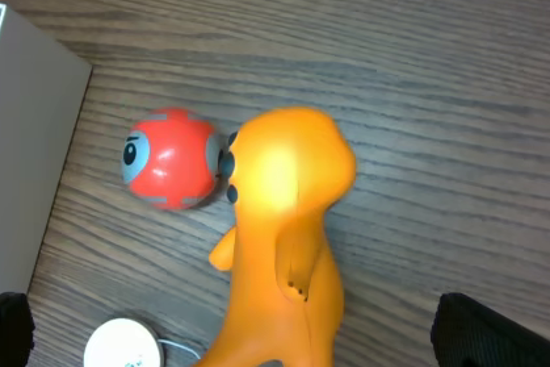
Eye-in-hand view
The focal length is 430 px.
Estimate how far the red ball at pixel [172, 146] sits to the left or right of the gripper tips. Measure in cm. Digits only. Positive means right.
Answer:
-3
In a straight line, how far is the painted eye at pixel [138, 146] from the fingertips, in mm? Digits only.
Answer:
148
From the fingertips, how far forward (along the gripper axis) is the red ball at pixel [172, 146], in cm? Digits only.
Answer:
14
